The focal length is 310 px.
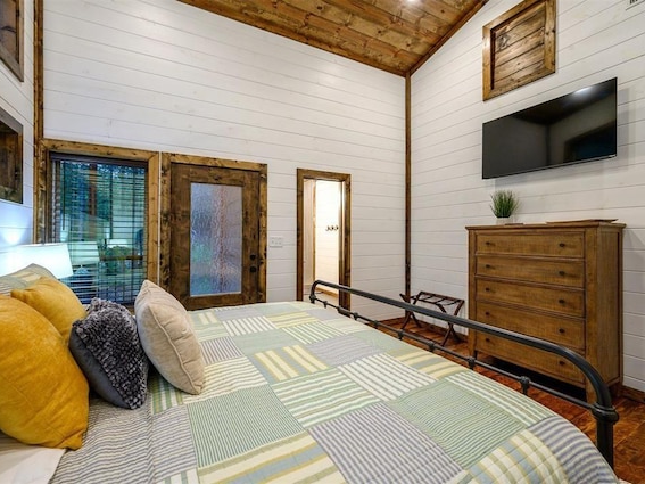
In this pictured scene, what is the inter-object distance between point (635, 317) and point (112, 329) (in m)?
3.43

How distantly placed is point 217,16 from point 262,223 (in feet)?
7.33

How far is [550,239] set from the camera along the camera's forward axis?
8.12 ft

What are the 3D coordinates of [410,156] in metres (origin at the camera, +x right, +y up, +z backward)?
(1.23, 1.22, -4.43)

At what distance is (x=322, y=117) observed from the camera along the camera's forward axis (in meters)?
3.82

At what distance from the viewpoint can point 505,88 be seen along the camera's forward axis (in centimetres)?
330

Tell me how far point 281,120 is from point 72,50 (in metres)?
1.98

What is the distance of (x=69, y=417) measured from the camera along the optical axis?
0.80 metres

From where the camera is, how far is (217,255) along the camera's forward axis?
3.24 metres

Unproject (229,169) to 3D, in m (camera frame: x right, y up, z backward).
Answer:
(-1.01, 0.79, -3.25)

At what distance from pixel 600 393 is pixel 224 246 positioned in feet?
9.87

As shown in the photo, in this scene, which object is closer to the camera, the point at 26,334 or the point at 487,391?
the point at 26,334

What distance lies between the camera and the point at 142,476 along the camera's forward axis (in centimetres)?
71

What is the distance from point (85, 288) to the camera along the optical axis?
9.04ft

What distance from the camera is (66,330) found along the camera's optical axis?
1056 millimetres

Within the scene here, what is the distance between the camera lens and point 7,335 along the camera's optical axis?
746 millimetres

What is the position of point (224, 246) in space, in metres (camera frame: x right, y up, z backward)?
(-1.07, -0.05, -3.27)

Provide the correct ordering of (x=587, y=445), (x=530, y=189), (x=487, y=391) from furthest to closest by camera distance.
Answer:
(x=530, y=189) > (x=487, y=391) > (x=587, y=445)

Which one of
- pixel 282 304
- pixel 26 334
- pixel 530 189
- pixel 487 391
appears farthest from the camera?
pixel 530 189

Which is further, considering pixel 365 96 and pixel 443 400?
pixel 365 96

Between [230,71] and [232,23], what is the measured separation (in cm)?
52

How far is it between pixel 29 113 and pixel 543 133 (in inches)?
172

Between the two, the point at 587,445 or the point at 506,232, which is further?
the point at 506,232
